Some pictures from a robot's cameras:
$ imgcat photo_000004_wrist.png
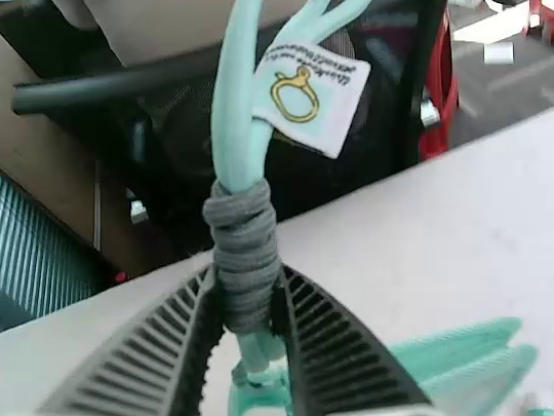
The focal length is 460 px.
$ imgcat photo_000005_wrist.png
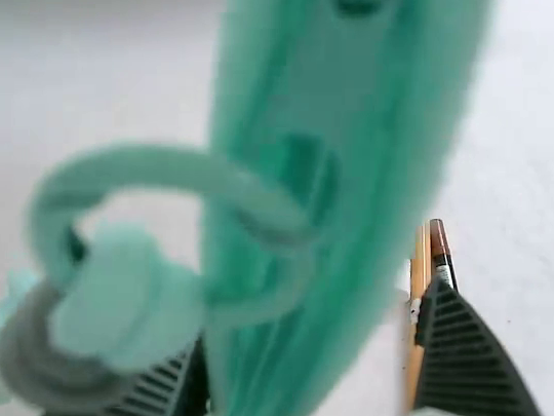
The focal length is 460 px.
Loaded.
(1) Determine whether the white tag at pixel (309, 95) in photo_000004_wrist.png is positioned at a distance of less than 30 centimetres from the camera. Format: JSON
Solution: {"estimate": true}
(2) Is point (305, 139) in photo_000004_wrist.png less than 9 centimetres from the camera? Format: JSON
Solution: {"estimate": false}
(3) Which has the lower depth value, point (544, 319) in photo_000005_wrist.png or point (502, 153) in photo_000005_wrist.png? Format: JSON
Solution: {"estimate": "point (544, 319) in photo_000005_wrist.png"}
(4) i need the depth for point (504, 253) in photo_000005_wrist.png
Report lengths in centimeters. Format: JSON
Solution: {"estimate_cm": 26.3}
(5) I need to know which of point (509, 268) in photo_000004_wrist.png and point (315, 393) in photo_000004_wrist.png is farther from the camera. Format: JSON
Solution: {"estimate": "point (509, 268) in photo_000004_wrist.png"}
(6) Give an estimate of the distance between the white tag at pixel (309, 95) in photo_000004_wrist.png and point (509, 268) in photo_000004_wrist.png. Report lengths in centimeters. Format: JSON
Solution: {"estimate_cm": 38.3}
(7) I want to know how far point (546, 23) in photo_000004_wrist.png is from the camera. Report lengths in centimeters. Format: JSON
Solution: {"estimate_cm": 191.4}
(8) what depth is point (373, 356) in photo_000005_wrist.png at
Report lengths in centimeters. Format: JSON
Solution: {"estimate_cm": 22.1}
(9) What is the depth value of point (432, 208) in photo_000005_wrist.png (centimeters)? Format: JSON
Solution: {"estimate_cm": 27.4}
